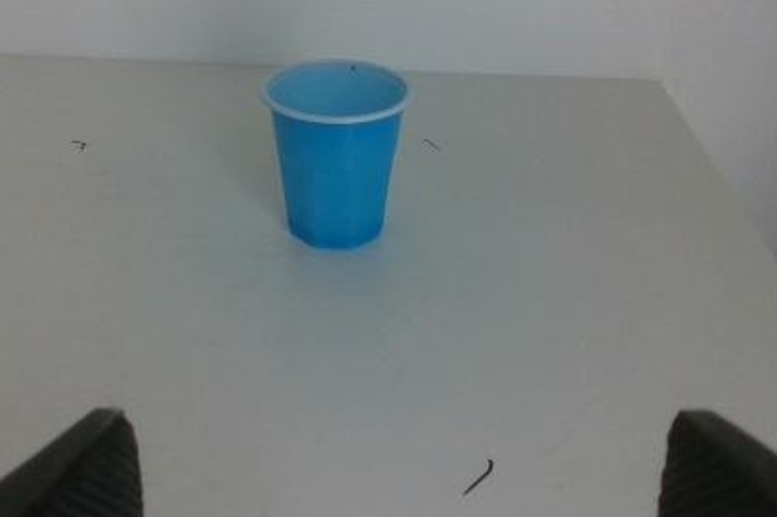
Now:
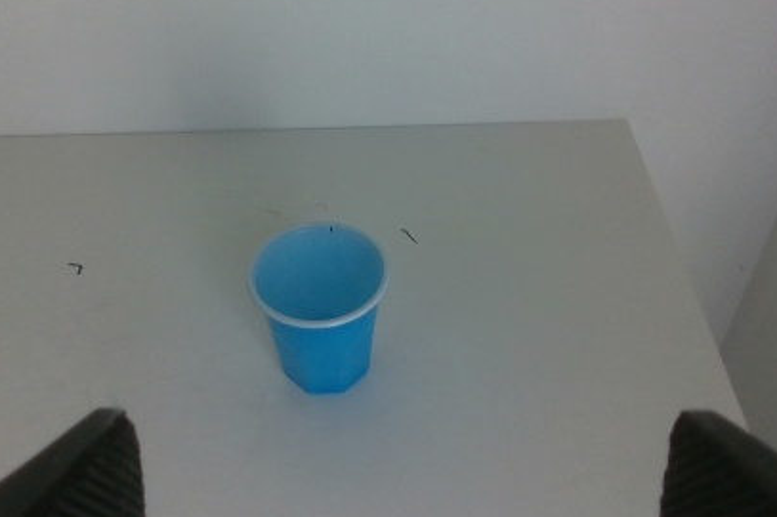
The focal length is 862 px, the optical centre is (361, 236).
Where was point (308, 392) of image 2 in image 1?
[313, 245]
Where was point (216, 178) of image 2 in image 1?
[235, 95]
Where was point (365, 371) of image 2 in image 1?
[376, 234]
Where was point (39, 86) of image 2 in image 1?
out of view
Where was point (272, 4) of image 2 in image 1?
out of view
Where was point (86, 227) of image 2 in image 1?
[96, 118]
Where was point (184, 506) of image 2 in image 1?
[164, 323]
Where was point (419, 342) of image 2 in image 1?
[436, 218]
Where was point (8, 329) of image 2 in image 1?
[0, 181]
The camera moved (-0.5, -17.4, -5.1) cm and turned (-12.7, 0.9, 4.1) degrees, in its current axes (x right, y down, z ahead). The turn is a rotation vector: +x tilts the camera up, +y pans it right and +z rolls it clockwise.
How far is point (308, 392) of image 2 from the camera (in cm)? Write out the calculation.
In image 1: (313, 245)
Lens distortion: small
With the camera's turn undone = (313, 245) rotated by (12.7, -0.9, -4.1) degrees = (292, 55)
Shift in y = 55 - 392 = -337 px
Pixels from centre = 55 - 236 = -181 px
Depth = (focal length * move down - pixels from centre * move ahead) / shift = (862 * (-17.4) - (-181) * (-5.1)) / (-337) = (-14998.8 - 923.1) / (-337) = -15921.9 / (-337) = 47.2 cm
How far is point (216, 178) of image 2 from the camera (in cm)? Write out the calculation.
In image 1: (235, 95)
Lens distortion: small
With the camera's turn undone = (235, 95) rotated by (12.7, -0.9, -4.1) degrees = (195, -102)
Shift in y = -102 - 178 = -280 px
Pixels from centre = -102 - 236 = -338 px
Depth = (focal length * move down - pixels from centre * move ahead) / shift = (862 * (-17.4) - (-338) * (-5.1)) / (-280) = (-14998.8 - 1723.8) / (-280) = -16722.6 / (-280) = 59.7 cm
